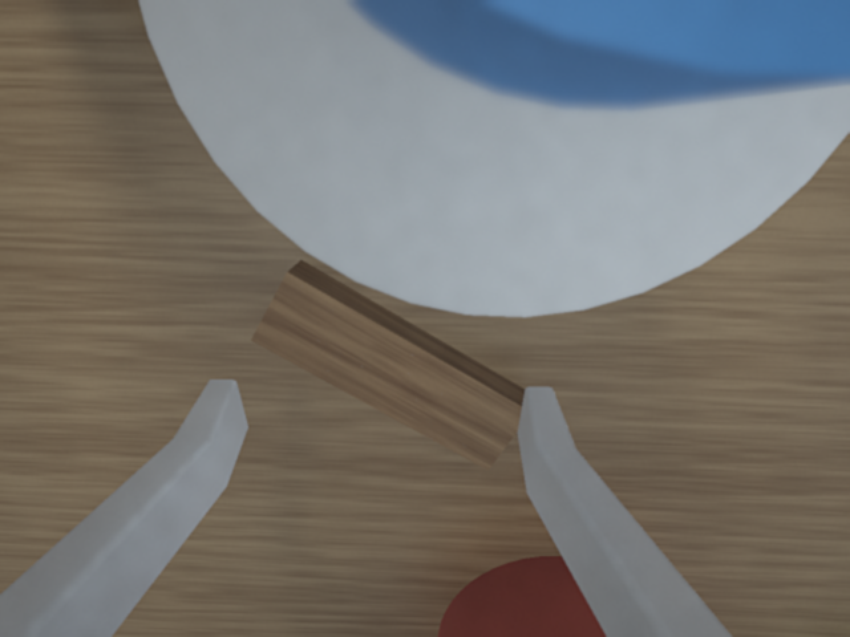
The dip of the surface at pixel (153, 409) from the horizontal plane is 0°.
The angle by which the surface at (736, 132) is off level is 54°.
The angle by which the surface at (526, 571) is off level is 84°.
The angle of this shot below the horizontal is 71°.
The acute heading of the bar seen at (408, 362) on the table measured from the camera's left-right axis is 31°.
